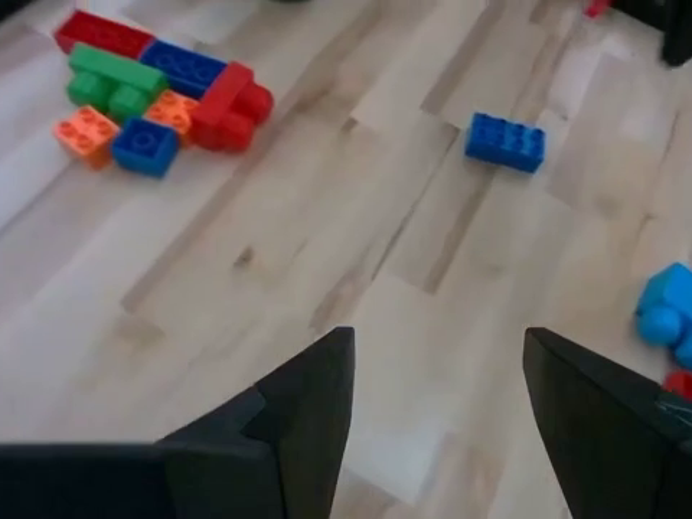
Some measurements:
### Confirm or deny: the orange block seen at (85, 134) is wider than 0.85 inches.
yes

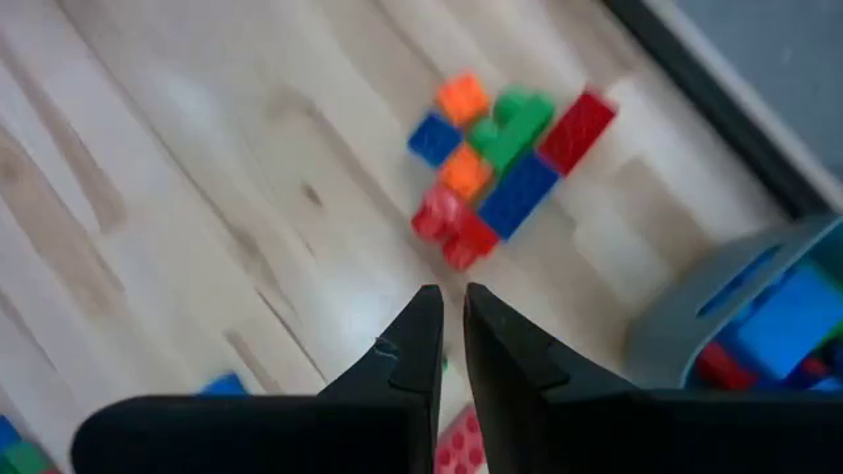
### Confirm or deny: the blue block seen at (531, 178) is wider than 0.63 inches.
yes

